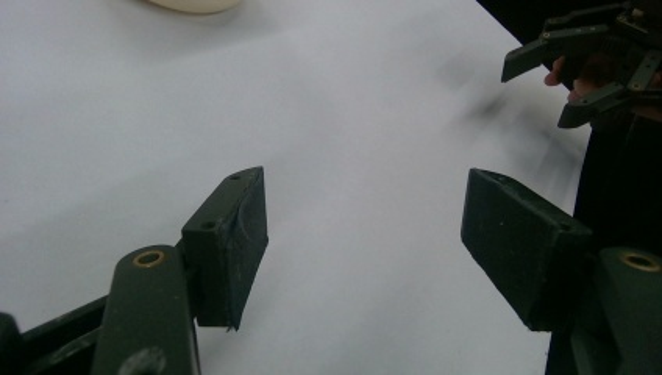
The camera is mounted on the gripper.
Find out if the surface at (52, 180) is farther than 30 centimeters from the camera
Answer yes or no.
no
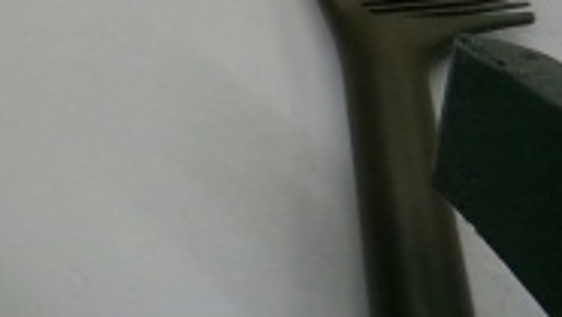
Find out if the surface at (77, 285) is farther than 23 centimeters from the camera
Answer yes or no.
no
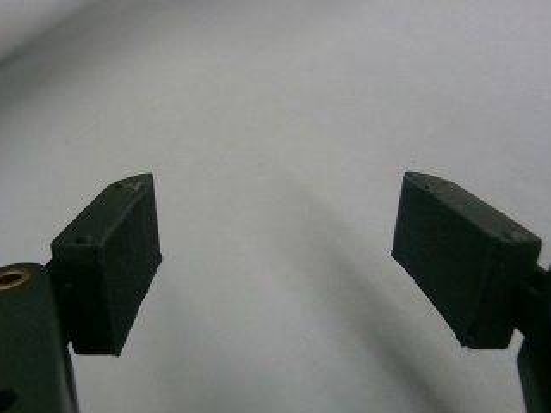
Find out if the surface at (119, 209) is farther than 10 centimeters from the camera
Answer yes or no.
no
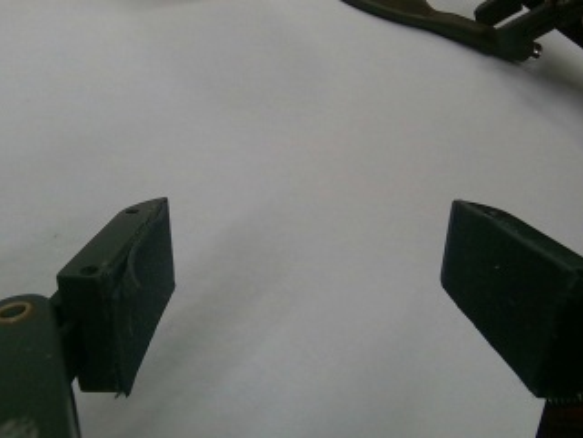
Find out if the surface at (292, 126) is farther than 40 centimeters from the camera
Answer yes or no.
no
